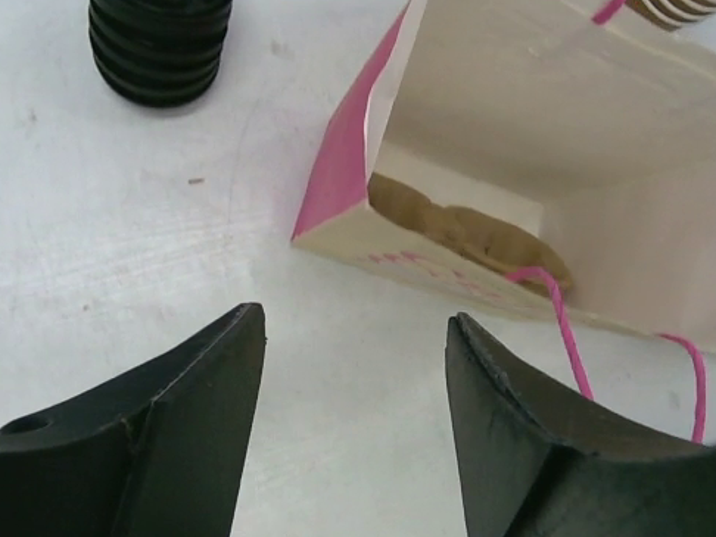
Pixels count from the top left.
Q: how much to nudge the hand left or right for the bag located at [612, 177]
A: 172 mm right
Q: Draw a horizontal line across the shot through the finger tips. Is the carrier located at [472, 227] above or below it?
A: above
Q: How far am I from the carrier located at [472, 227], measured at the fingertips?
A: 352 mm
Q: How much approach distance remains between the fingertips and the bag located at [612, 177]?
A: 225 mm
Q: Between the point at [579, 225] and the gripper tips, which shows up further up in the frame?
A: the point at [579, 225]
